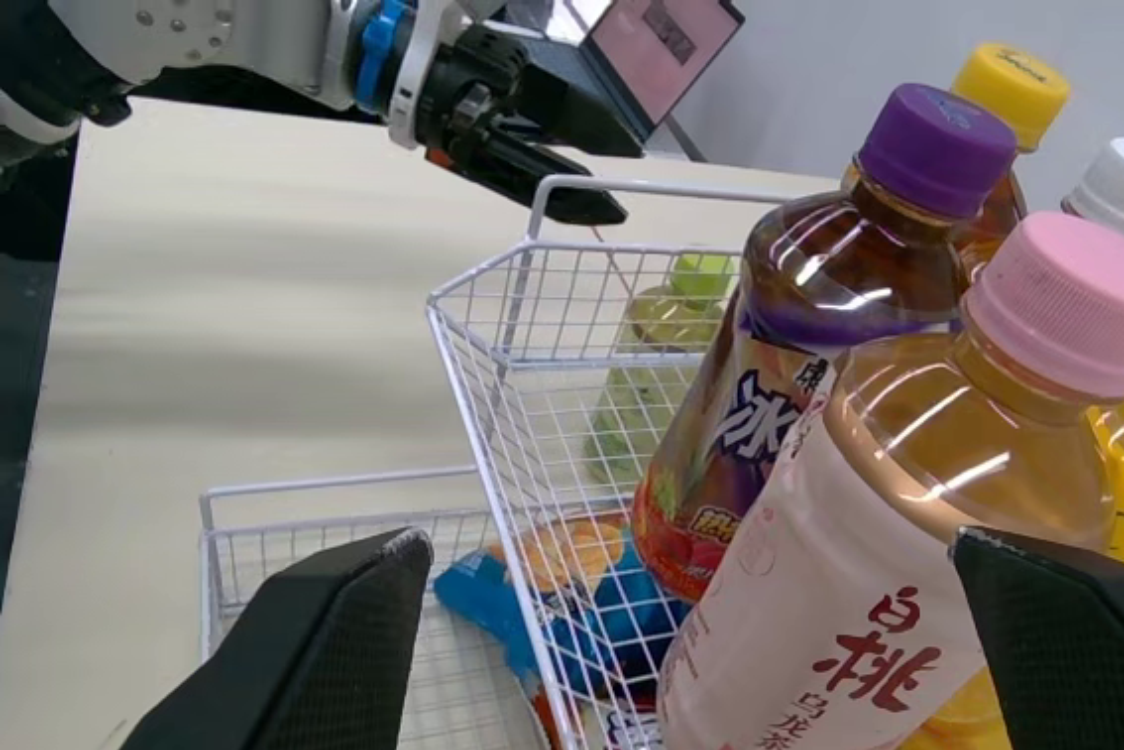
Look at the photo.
Input: In a mirror-image copy of this picture, where would the pink-capped bottle at column 825, row 639 be relative to the pink cap at column 1073, row 298: left or right?
Output: Right
Input: If someone viewed this photo upside down, would the pink-capped bottle at column 825, row 639 look lower than the purple cap at column 936, row 147 to them?
Output: No
Input: Suppose you trimmed away the left half of the picture. Would most of the pink-capped bottle at column 825, row 639 remain?
Output: Yes
Input: With y measured upward from the image's bottom edge, is the y of the purple cap at column 936, row 147 less than the y of the pink-capped bottle at column 825, row 639?
Output: No
Input: Which way should the camera pan to bring the pink cap at column 1073, row 298 to the centre of the view, right or left?
Output: Right
